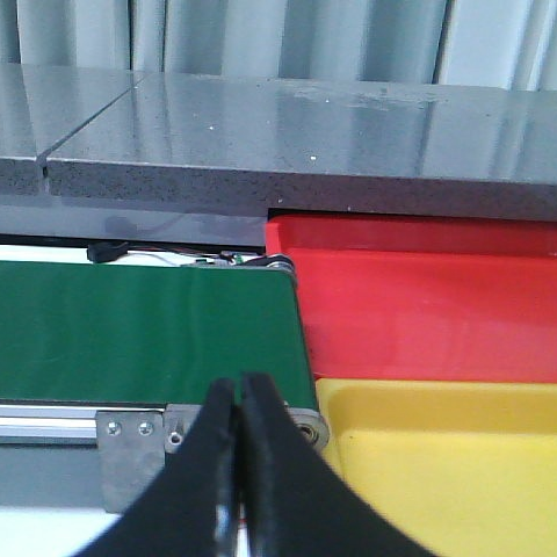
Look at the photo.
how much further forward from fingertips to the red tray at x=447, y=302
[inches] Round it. 14
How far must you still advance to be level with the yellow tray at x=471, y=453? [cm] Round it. 19
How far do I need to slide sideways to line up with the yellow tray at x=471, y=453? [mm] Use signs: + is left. -140
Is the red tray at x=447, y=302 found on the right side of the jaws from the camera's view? Yes.
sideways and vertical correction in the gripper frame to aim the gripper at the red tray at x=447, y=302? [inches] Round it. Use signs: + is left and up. (-7, -5)
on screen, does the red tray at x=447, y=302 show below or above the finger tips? Above.
